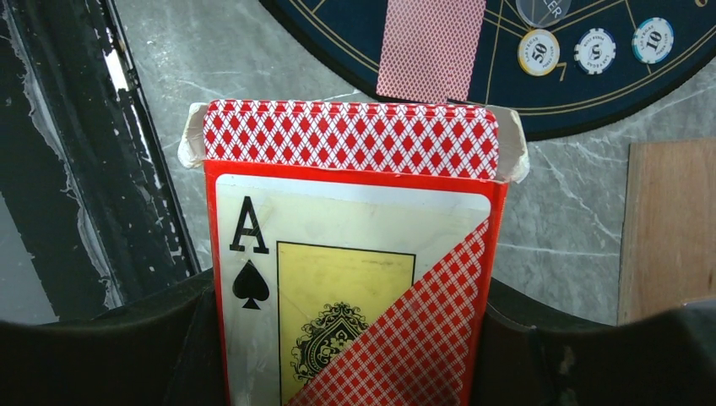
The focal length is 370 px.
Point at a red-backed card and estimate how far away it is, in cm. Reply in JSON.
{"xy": [354, 249], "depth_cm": 8.0}
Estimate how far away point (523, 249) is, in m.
0.364
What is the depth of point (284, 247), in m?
0.082
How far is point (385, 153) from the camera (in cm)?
7.5
